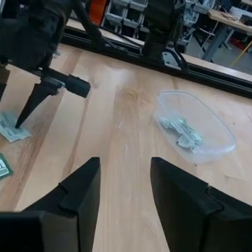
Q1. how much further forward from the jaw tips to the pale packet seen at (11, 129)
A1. 195mm

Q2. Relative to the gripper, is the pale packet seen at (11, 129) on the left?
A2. yes

